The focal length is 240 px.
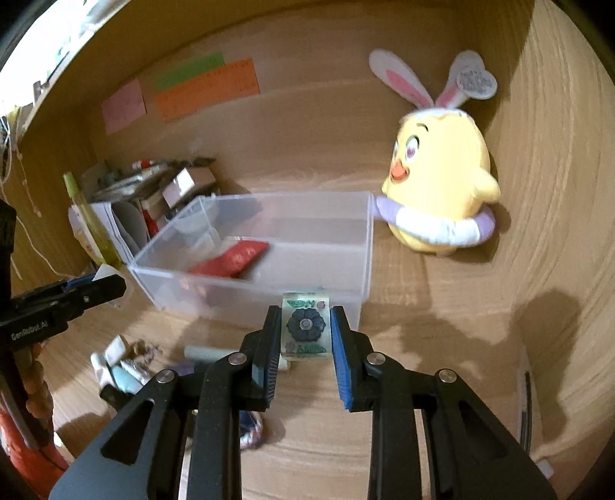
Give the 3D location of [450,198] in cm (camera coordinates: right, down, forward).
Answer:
(14.6, -5.7, 19.8)

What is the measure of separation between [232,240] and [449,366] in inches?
13.22

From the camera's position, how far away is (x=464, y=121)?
0.175 metres

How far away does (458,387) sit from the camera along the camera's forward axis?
0.058m

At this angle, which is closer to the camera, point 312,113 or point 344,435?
point 344,435

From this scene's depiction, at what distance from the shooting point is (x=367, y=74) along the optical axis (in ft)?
0.842

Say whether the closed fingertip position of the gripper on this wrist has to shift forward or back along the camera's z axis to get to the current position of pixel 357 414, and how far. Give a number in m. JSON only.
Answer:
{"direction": "forward", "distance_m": 0.023}

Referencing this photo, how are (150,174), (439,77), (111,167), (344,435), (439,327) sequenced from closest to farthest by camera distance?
(344,435) → (439,327) → (439,77) → (150,174) → (111,167)

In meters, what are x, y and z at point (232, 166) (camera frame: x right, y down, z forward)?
(-0.125, -0.159, 0.390)

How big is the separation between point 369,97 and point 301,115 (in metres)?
0.107

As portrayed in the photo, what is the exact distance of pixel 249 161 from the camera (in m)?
0.380

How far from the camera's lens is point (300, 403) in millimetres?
168

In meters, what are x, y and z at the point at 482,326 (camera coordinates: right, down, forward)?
(0.183, 0.072, 0.183)

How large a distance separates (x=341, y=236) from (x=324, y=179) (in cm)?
12.2

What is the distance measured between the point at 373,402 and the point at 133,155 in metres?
0.578

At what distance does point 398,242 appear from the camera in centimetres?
30.6

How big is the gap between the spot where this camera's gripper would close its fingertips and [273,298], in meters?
0.054

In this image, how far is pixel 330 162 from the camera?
1.182 feet

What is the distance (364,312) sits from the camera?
0.757 feet

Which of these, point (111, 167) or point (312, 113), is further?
point (111, 167)

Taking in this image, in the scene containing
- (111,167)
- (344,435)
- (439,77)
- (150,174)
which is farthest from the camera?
(111,167)

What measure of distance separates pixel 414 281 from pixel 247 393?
0.767 ft

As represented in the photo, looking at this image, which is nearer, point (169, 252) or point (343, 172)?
point (169, 252)

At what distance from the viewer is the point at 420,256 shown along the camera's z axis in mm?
278

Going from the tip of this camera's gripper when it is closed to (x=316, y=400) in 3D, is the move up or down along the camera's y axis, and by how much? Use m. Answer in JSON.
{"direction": "down", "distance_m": 0.081}

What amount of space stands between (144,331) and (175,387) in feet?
0.817

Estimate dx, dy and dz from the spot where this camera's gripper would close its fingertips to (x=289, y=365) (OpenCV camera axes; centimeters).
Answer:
(-1.3, 6.1, 6.6)
